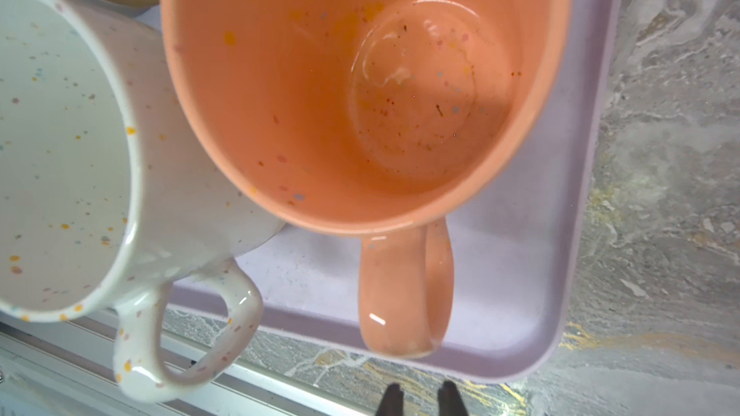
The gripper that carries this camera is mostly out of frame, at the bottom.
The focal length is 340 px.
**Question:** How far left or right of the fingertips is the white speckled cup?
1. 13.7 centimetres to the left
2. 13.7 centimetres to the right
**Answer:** 1

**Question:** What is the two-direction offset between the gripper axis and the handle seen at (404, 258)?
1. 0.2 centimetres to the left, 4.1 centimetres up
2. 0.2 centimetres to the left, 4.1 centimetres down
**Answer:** 1

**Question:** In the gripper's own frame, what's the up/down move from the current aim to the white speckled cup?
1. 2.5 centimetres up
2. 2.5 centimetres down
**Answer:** 1

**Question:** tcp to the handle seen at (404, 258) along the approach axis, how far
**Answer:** 0.7 centimetres

